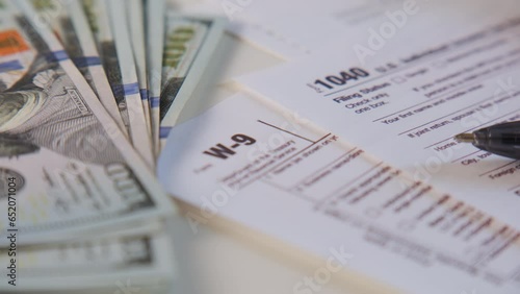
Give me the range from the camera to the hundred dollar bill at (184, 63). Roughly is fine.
0.43 m

